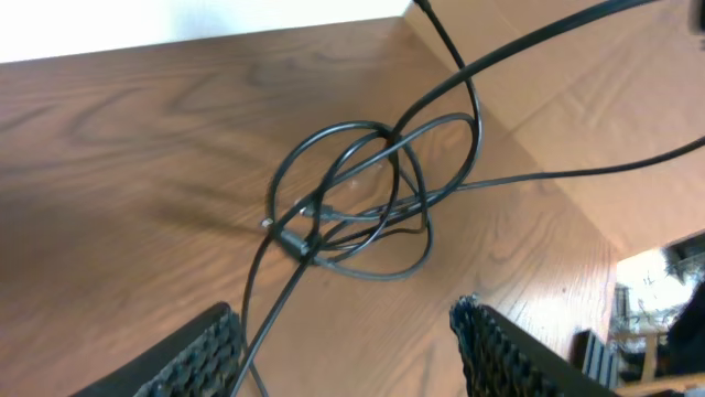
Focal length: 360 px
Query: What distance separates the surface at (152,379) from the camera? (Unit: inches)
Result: Approx. 2.3 in.
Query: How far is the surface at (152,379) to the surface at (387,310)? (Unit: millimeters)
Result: Approx. 403 mm.
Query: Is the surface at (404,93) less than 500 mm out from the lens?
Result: No.
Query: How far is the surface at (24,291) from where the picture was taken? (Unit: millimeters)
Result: Approx. 279 mm.
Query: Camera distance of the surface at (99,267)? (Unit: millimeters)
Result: Approx. 313 mm.
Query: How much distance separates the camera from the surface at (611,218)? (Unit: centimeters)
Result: Approx. 84.3 cm.
